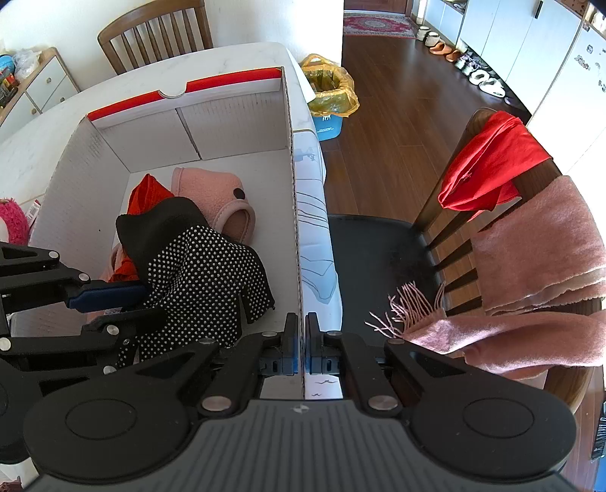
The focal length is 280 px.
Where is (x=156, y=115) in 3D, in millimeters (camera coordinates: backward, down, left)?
(-223, -151, 154)

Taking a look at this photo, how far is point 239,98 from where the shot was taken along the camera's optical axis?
0.227 meters

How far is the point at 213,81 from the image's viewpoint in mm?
205

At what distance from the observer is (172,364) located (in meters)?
0.075

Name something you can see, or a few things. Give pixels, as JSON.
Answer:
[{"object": "red cloth", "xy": [489, 163]}, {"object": "yellow bag", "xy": [330, 94]}, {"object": "white table", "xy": [37, 143]}, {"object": "wooden chair", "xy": [379, 257]}, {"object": "dotted glove", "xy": [196, 260]}, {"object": "pink scarf", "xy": [530, 264]}]

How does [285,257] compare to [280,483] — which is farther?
[285,257]

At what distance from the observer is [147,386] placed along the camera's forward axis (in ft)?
0.188

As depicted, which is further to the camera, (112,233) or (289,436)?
(112,233)

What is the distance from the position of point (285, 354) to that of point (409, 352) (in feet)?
0.151

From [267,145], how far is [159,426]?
308 mm

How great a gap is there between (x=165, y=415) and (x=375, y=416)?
45 millimetres

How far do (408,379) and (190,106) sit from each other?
0.281m

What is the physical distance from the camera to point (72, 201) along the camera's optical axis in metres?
0.195

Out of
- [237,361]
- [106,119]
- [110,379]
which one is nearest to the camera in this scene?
[110,379]

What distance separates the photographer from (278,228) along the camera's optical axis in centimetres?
27.6

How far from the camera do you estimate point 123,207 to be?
28.5cm

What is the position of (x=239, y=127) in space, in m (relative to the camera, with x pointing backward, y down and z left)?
(-0.261, -0.144, 0.072)

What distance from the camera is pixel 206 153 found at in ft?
0.972
